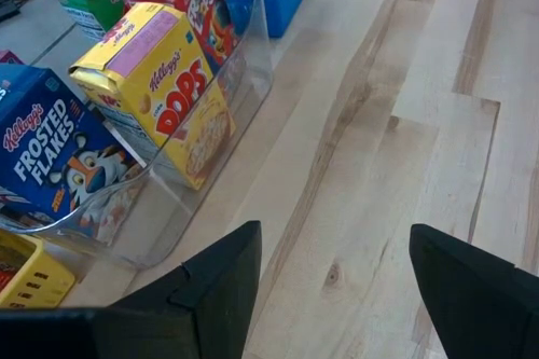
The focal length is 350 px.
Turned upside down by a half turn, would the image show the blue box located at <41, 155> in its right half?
yes
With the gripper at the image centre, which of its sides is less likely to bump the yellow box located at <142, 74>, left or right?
right
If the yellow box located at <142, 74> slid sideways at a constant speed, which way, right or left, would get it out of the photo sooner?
left
